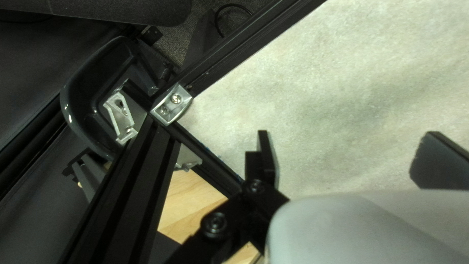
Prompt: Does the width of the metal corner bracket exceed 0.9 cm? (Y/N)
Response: Y.

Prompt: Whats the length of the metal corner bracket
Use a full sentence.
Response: Judging from the image, the metal corner bracket is about 3.5 cm long.

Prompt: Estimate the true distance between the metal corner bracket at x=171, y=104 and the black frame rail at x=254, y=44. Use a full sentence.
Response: The metal corner bracket and the black frame rail are 8.6 cm apart.

